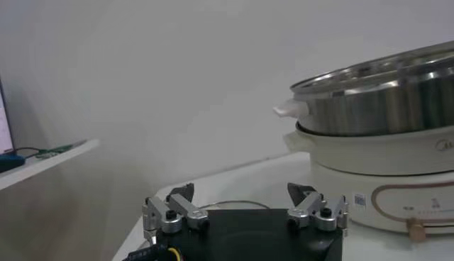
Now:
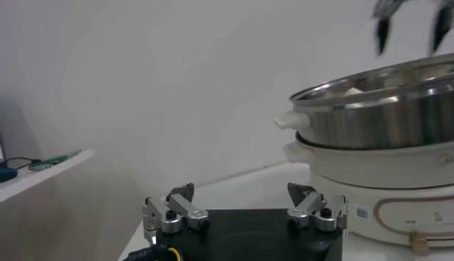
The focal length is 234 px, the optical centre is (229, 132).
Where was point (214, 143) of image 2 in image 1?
[216, 134]
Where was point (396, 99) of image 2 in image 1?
[397, 84]
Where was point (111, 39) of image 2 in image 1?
[114, 29]
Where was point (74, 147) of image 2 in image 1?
[79, 137]
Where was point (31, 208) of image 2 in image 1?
[38, 196]
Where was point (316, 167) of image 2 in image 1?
[316, 156]
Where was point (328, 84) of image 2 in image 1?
[330, 74]
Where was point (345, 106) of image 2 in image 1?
[345, 91]
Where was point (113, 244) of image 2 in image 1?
[117, 232]
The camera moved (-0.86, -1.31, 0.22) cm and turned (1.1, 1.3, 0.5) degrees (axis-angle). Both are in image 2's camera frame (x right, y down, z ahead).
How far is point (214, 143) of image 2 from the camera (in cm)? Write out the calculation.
In image 1: (216, 134)
Lens distortion: small
Without the rotation = (216, 134) rotated by (-1.1, -1.3, -0.5) degrees = (211, 139)
Disparity in y = 139 - 143 = -4 px, too small to triangulate
Depth ~ 71.2 cm
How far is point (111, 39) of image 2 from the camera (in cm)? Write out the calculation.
In image 1: (114, 29)
Lens distortion: small
Without the rotation = (114, 29) rotated by (-1.1, -1.3, -0.5) degrees = (107, 34)
Disparity in y = 34 - 39 = -5 px, too small to triangulate
Depth ~ 65.2 cm
